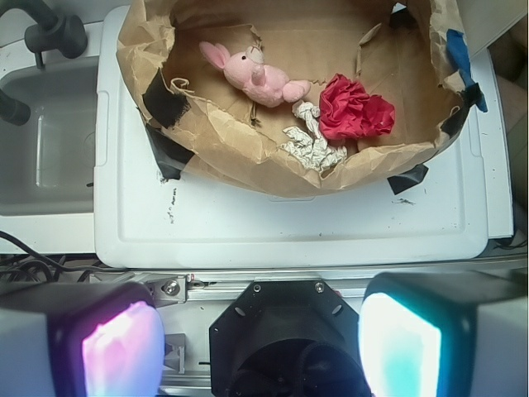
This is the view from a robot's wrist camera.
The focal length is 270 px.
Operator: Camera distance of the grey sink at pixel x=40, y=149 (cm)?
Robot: 29.8 centimetres
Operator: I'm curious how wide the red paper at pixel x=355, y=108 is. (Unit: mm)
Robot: 63 millimetres
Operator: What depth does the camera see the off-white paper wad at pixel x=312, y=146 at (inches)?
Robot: 9.3 inches
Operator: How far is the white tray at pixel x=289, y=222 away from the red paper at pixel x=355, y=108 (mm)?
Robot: 118 millimetres
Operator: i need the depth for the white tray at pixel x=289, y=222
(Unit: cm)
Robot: 26.8 centimetres
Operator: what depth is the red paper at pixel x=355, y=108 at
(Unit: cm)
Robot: 22.6 centimetres
